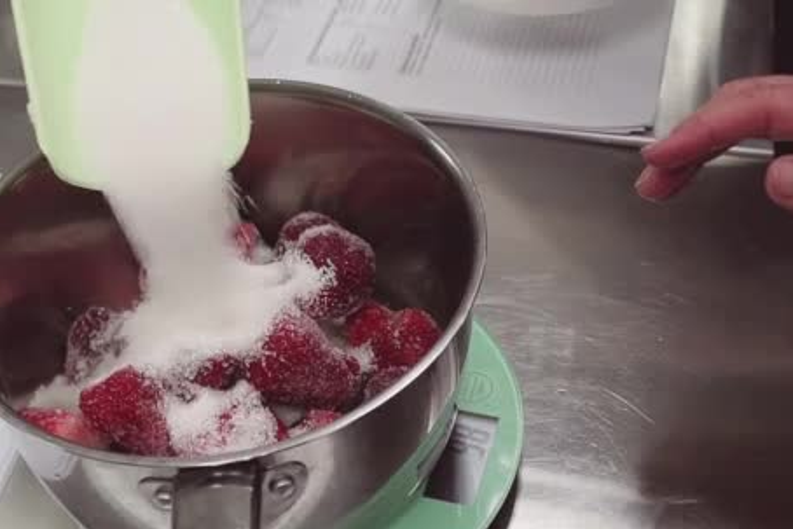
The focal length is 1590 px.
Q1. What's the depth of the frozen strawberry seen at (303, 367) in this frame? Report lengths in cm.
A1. Around 52.3 centimetres.

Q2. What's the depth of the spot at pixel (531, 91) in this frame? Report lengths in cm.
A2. Around 69.8 centimetres.

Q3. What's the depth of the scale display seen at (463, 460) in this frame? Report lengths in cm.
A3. Around 54.6 centimetres.

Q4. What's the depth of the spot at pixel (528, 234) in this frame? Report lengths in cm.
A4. Around 64.3 centimetres.

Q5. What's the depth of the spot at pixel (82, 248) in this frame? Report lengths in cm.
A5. Around 57.0 centimetres.

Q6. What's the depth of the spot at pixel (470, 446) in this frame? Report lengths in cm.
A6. Around 55.1 centimetres.

